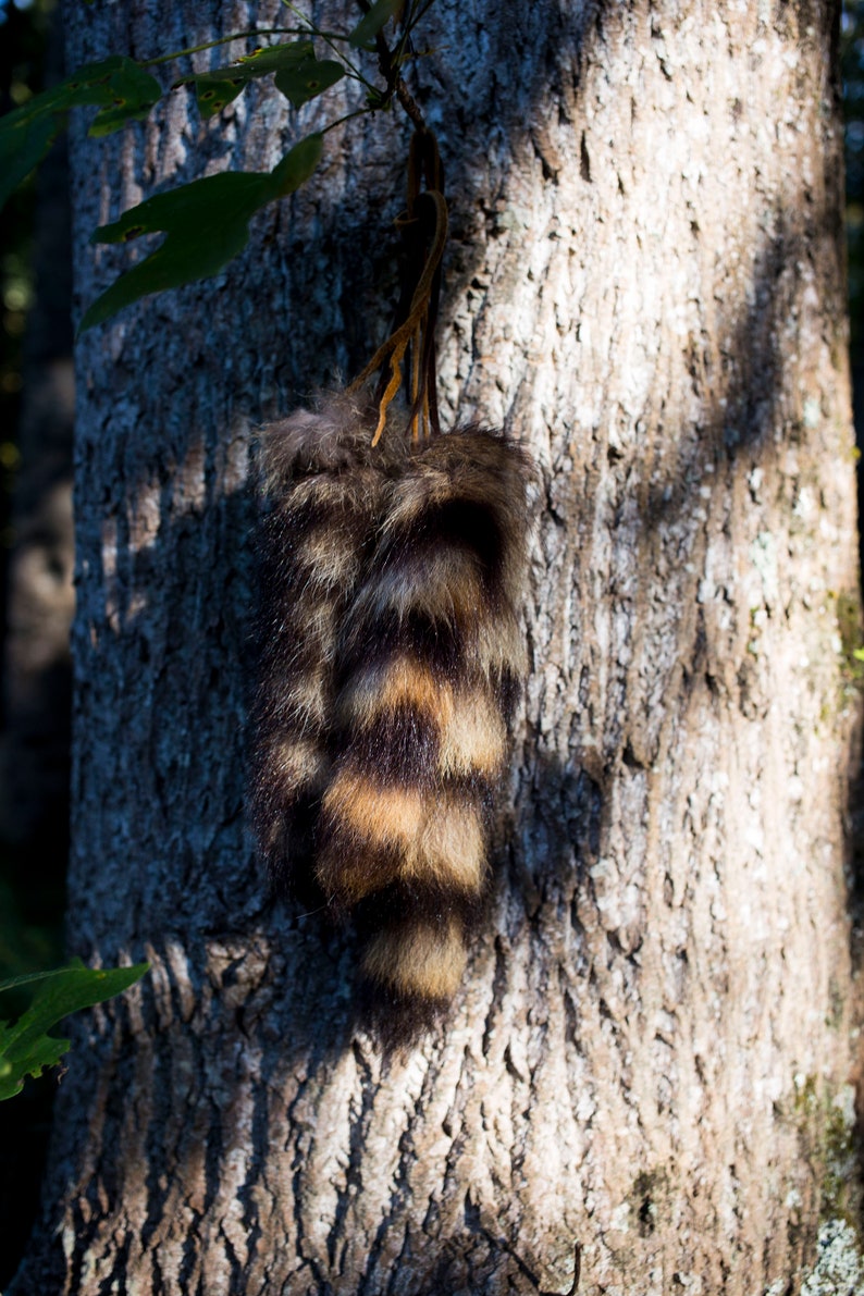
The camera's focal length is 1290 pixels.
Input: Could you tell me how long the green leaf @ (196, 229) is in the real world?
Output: Roughly 11.2 centimeters at its longest.
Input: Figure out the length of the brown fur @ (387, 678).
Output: I make the brown fur @ (387, 678) about 25.0 centimeters.
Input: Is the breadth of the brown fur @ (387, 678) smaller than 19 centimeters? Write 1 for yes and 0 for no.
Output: 1
